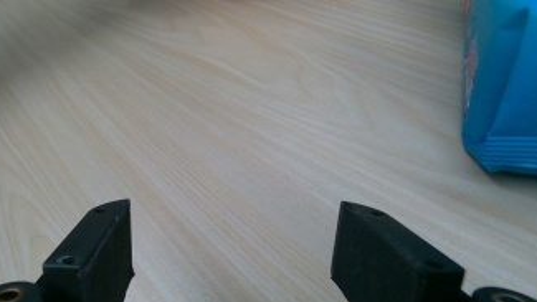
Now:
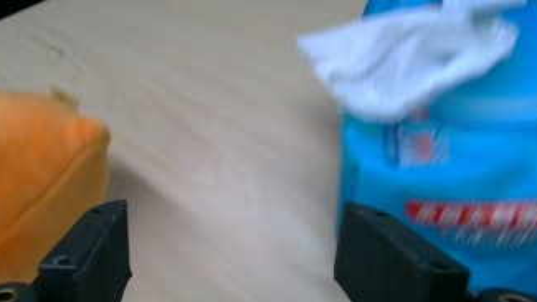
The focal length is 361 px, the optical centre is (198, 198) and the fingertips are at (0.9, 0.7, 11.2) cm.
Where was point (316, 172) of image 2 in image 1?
[432, 70]
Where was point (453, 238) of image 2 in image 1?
out of view
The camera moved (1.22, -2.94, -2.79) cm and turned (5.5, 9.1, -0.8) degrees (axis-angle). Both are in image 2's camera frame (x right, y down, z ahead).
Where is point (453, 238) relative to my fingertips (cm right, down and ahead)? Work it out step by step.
Match in image 1: out of view, so can't triangulate
Depth by eye: about 14.4 cm
Right of the camera = (x - centre x) * depth / focal length = (453 - 198) * 14.4 / 361 = 10.2 cm
Down from the camera = (y - centre y) * depth / focal length = (238 - 198) * 14.4 / 361 = 1.6 cm
From the fingertips = (right, down, depth) - fingertips = (10.2, 1.6, 14.4) - (0.9, 0.7, 11.2) = (9.3, 0.9, 3.2) cm
Between the fingers? no
